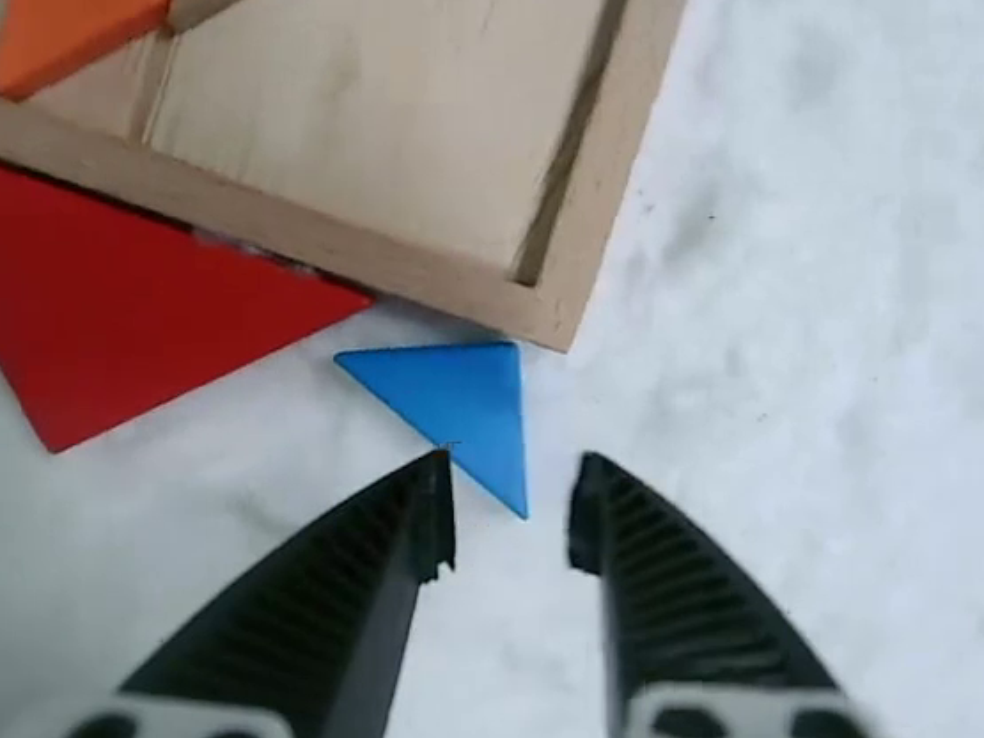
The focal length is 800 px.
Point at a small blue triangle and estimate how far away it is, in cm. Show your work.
Location: (461, 405)
Edge pixels: (427, 441), (511, 342)
Size in pixels = sqrt((511 - 427)^2 + (441 - 342)^2) = 130 px
Actual size ≈ 2.5 cm
Depth = focal length * actual size / size in pixels = 800 * 2.5 / 130 = 15.4 cm
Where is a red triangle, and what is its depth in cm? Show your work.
Location: (94, 306)
Edge pixels: (63, 449), (143, 216)
Size in pixels = sqrt((143 - 63)^2 + (449 - 216)^2) = 246 px
Actual size ≈ 4.6 cm
Depth = focal length * actual size / size in pixels = 800 * 4.6 / 246 = 15.0 cm
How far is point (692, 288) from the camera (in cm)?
15.3
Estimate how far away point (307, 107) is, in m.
0.145
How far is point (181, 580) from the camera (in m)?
0.159
